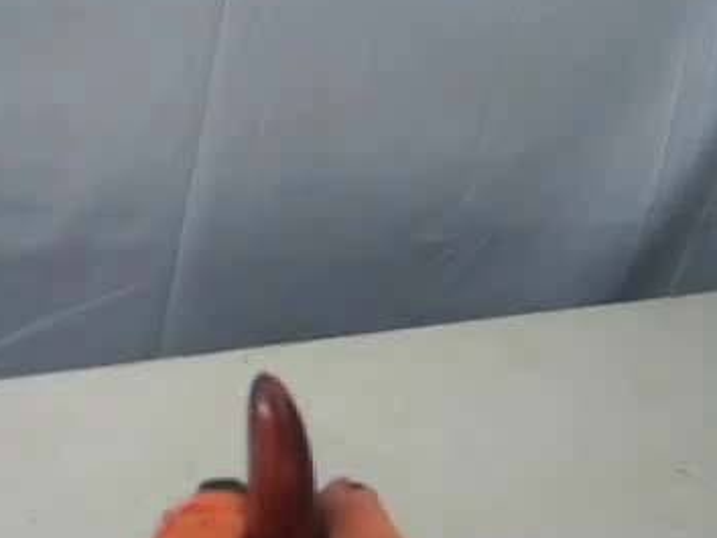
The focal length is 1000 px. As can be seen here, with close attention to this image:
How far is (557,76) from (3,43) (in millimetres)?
420

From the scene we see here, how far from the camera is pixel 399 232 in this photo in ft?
2.45

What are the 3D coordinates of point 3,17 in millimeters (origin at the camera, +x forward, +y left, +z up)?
(516, 187, 132)

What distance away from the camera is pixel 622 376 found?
2.173 feet

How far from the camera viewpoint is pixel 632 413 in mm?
615

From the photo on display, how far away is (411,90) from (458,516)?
32.6 cm

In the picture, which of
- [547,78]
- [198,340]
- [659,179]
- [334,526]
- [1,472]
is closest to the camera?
[334,526]

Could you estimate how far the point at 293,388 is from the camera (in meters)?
0.55

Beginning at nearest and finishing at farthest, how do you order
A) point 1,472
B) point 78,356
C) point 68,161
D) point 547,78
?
1. point 1,472
2. point 68,161
3. point 78,356
4. point 547,78

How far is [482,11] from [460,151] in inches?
4.01

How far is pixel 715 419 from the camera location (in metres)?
0.64

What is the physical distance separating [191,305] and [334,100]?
0.544 ft

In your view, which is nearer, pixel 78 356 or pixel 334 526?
pixel 334 526

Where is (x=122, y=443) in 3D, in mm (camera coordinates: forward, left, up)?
(454, 109, -81)

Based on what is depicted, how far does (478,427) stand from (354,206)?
0.21 meters

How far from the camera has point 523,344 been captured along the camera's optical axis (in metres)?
0.68

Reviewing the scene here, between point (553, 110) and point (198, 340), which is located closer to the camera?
point (198, 340)

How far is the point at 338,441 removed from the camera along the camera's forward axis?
51.0 centimetres

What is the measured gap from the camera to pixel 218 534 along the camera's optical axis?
0.320 feet

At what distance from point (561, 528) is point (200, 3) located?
1.139 feet

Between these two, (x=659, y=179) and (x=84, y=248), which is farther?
(x=659, y=179)

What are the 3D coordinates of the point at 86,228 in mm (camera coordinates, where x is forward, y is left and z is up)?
(595, 165, 25)

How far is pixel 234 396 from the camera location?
0.52 meters
